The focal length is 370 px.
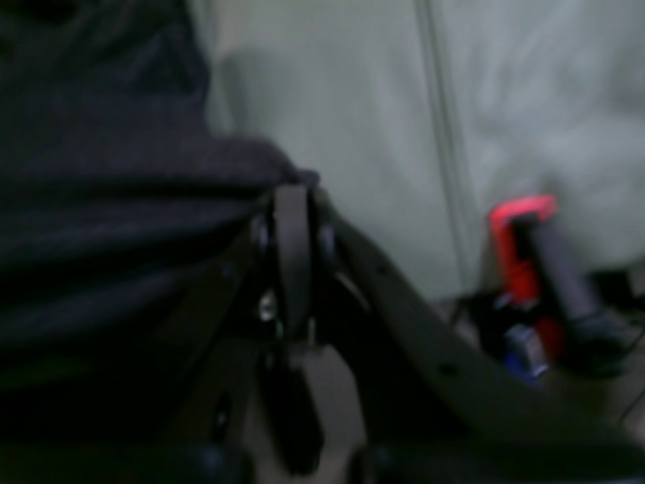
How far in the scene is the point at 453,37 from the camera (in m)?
0.211

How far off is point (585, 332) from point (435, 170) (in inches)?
4.08

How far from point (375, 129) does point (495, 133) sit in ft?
0.212

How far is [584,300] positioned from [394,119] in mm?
128

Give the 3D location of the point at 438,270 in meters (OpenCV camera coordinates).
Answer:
(0.066, 0.016, 0.213)

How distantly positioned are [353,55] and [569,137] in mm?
125

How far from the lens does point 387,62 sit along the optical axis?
0.691ft

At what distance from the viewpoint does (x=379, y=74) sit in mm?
210

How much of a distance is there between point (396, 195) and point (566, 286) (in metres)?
0.091

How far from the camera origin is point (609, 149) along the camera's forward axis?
19.9 cm

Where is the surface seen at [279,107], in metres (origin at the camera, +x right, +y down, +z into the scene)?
(-0.025, -0.077, 0.210)

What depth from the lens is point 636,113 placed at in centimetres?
20.1

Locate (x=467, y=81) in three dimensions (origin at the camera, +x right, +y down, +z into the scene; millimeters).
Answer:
(80, -89, 208)

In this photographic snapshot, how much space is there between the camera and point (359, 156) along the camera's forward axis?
208mm

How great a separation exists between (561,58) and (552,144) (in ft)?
0.165

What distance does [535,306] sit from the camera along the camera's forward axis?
0.616ft

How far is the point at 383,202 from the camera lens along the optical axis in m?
0.209

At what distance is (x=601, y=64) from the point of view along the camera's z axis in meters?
0.207
